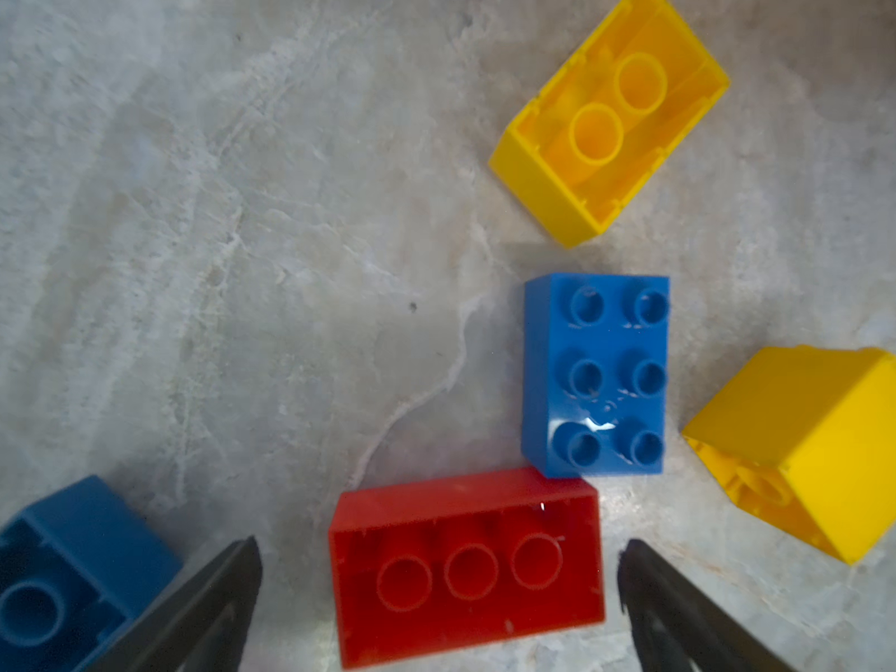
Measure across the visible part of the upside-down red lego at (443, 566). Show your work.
Actual size ~ 6.4 cm
Edges: (333, 582), (600, 544)
Size in pixels = sqrt((600 - 333)**2 + (582 - 544)**2) = 270 px
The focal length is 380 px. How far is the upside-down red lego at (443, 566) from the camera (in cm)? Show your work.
Distance = focal length * actual size / size in pixels = 380 * 6.4 / 270 = 9.0 cm
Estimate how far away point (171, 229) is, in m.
0.099
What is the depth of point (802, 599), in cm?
12.6
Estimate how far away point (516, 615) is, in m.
0.093
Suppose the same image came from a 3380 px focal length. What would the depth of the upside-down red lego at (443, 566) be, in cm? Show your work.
Distance = focal length * actual size / size in pixels = 3380 * 6.4 / 270 = 80.1 cm
